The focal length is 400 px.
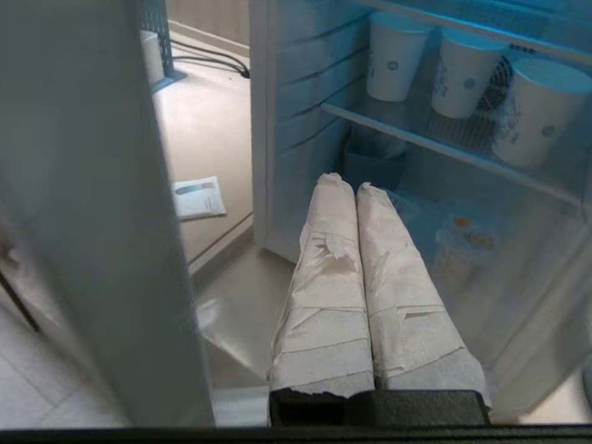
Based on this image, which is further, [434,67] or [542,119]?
[434,67]

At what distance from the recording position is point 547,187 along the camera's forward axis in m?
0.380

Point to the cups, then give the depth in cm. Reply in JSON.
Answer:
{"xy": [465, 71], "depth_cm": 42.2}

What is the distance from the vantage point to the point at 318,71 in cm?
42.5

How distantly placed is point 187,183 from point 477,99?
466 millimetres

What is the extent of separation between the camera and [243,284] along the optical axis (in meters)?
0.535

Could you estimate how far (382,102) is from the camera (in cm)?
49.3

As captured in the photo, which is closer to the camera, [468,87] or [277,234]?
[468,87]

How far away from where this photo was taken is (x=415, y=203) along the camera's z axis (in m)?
0.499

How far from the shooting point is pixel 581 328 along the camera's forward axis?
28.8 centimetres

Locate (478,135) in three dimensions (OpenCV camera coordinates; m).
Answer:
(0.211, -0.099, 0.449)

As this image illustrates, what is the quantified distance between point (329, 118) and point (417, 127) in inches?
4.14

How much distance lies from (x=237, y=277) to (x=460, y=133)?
0.333m

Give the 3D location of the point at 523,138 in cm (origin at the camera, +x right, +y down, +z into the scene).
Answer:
(22.0, -8.1, 37.4)

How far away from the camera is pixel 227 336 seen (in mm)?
479

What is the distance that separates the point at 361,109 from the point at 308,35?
0.452ft

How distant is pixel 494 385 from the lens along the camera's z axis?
0.374 meters

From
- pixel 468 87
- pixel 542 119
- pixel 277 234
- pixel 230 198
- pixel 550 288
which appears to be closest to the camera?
pixel 550 288
